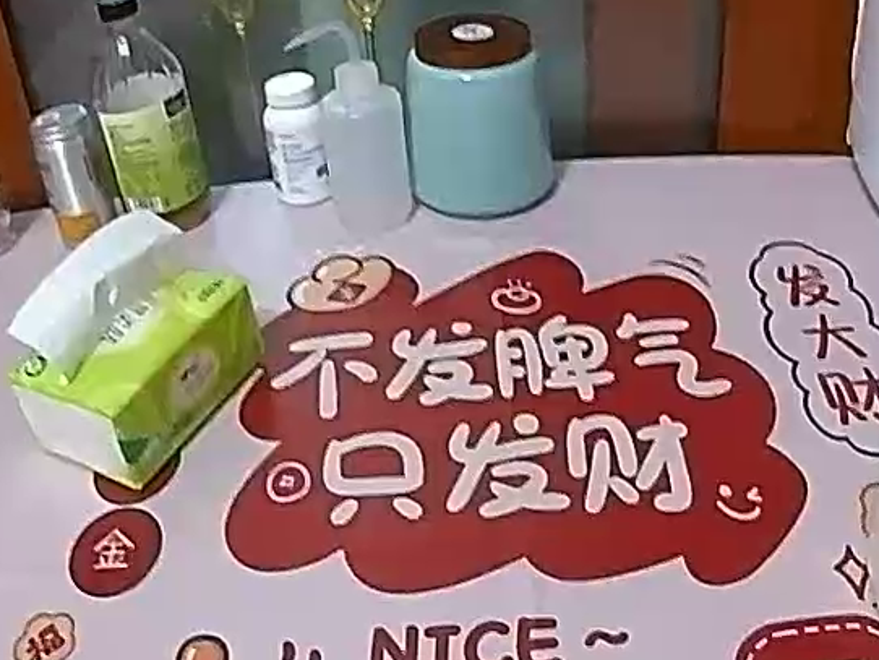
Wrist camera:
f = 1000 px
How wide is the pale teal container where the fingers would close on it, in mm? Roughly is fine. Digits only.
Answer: 99
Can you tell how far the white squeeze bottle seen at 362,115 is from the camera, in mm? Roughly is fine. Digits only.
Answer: 686
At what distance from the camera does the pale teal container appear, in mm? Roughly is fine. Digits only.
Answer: 670
